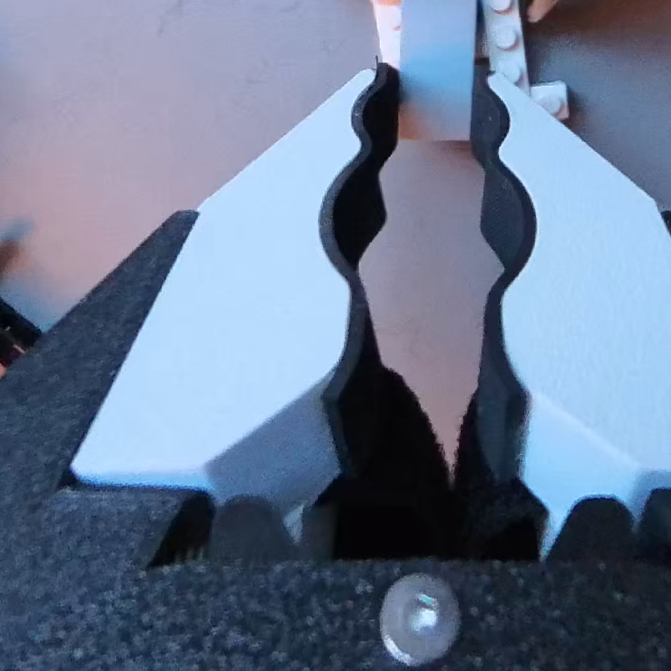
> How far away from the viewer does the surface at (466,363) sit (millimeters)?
177mm
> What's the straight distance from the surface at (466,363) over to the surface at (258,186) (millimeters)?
93mm
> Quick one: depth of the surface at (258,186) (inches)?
4.0in
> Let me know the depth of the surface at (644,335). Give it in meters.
0.076m
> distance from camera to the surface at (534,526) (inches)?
6.9in
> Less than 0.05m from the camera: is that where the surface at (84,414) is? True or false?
false
